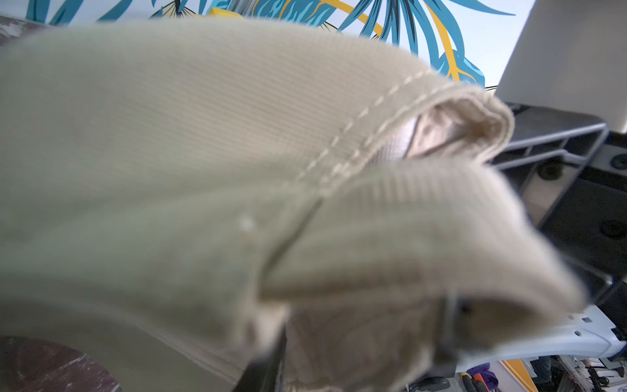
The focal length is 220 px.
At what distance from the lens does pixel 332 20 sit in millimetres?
544

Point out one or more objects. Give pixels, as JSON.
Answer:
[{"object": "cap", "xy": [203, 136]}]

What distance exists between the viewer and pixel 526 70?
0.106 metres

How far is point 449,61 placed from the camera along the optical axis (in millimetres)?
485

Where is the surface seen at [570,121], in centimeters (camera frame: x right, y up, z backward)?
(9.4, 2.6, -8.1)

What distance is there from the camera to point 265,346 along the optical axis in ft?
0.206

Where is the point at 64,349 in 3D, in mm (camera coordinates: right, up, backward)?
(-204, -118, -180)

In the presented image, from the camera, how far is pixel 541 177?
85 millimetres

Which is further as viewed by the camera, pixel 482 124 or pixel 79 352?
pixel 79 352

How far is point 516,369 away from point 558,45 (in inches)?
35.81

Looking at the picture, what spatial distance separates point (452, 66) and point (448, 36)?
59 millimetres

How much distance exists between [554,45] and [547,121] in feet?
0.140

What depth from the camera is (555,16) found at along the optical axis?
91 millimetres

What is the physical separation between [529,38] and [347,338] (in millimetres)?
144

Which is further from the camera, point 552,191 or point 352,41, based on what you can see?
point 552,191

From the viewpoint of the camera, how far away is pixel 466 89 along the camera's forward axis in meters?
0.050

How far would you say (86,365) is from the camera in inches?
7.27
